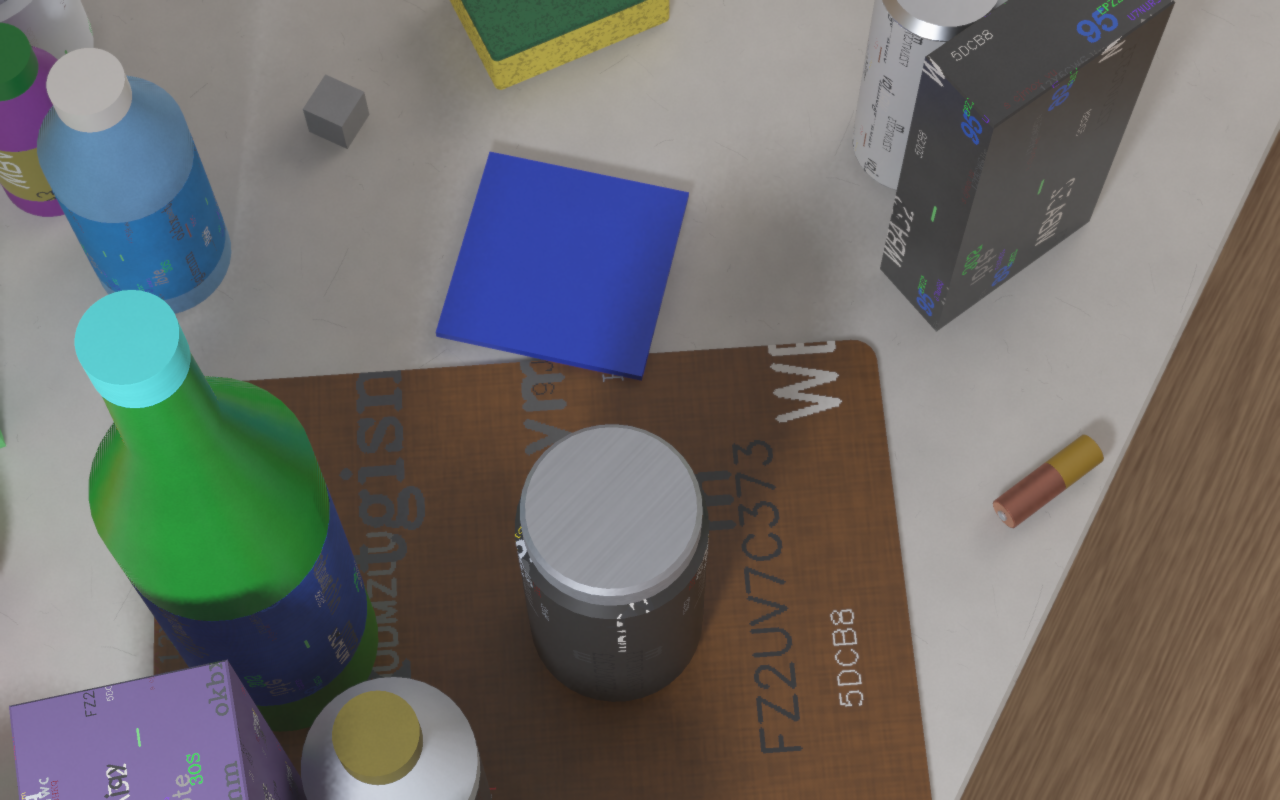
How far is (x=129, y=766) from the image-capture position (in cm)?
68.8

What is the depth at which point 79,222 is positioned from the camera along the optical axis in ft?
2.958

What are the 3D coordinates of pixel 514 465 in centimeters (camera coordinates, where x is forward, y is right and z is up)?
(94.2, -5.3, -2.8)

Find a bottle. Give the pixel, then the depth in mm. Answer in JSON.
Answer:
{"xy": [131, 181], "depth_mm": 875}

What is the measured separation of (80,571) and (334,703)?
182 millimetres

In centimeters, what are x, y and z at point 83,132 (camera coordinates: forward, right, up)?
(85.9, -21.6, 10.4)

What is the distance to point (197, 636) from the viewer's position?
78.0cm

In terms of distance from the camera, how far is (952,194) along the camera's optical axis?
0.869 m

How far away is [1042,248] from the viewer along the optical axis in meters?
0.973

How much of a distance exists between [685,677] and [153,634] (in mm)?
221

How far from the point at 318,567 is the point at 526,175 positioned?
27.7 cm

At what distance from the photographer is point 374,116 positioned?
101.2cm

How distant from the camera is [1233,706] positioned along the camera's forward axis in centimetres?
154.3

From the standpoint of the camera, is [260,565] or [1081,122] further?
[1081,122]

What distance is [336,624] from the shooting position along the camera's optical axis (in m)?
0.826

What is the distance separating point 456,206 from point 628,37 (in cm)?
11.6

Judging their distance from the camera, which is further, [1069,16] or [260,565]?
[1069,16]

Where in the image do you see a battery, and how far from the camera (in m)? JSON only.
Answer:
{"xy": [1048, 481], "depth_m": 0.926}
